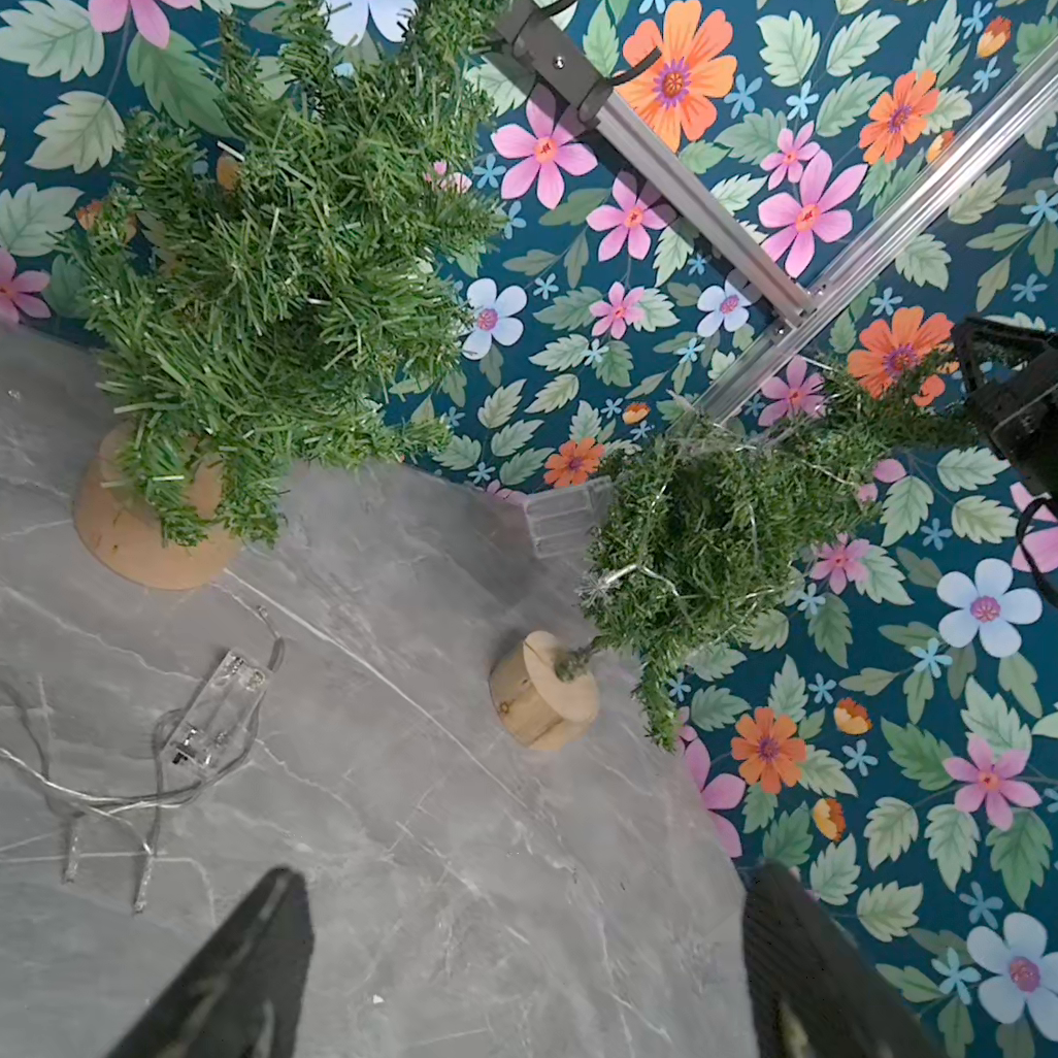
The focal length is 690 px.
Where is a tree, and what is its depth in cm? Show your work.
Pixel: (274, 302)
Endpoints: (108, 196), (495, 228)
Span in pixels = √((495 - 108)² + (228 - 196)²) = 388 px
True span ≈ 19.3 cm
Distance from the camera = focal length · true span / span in pixels = 690 · 19.3 / 388 = 34.3 cm
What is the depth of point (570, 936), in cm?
52.5
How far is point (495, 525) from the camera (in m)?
0.827
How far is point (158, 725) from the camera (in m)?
0.414
